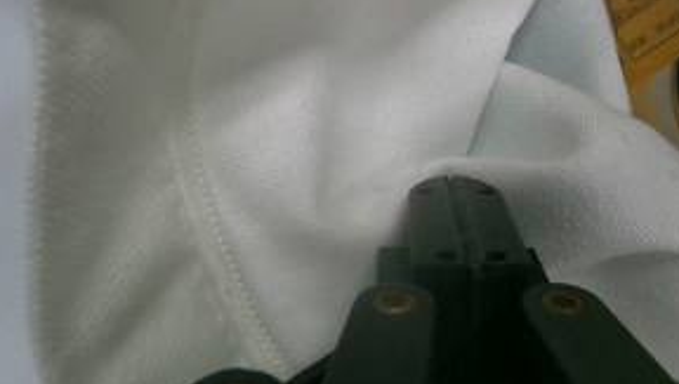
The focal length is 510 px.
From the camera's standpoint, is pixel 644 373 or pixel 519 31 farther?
pixel 519 31

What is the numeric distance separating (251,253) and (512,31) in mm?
66

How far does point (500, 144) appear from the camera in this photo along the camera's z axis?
89mm

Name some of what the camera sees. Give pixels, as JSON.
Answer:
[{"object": "white cloth", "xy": [352, 104]}]

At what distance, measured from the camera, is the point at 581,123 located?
7.6 cm

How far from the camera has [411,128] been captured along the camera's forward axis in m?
0.092

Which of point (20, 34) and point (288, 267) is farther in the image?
point (20, 34)

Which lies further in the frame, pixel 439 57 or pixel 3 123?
pixel 3 123

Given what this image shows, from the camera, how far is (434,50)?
94mm

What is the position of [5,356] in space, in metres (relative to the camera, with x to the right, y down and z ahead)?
(-0.068, 0.034, 0.113)

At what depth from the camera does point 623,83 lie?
0.098 metres

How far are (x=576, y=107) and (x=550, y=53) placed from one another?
2.9 centimetres

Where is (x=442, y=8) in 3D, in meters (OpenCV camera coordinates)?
(0.021, -0.037, 0.101)

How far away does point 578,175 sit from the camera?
0.074 meters

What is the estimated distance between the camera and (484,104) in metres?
0.091

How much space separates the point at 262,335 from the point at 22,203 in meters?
0.069

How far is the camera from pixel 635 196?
0.069 meters
